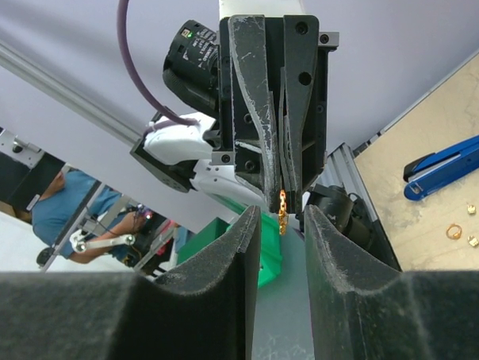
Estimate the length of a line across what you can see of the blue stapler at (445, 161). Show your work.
Actual span ≈ 5.1 cm
Edges: (440, 151), (455, 179)
Apparent span = √((455 - 440)² + (179 - 151)²) = 32 px
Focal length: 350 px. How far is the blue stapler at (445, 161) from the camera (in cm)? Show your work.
Distance = focal length · actual span / apparent span = 350 · 5.1 / 32 = 55.8 cm
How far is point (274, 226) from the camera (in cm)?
79.3
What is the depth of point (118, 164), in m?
0.845
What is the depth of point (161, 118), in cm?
51.8
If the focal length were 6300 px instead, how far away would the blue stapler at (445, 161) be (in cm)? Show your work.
Distance = focal length · actual span / apparent span = 6300 · 5.1 / 32 = 1004.1 cm
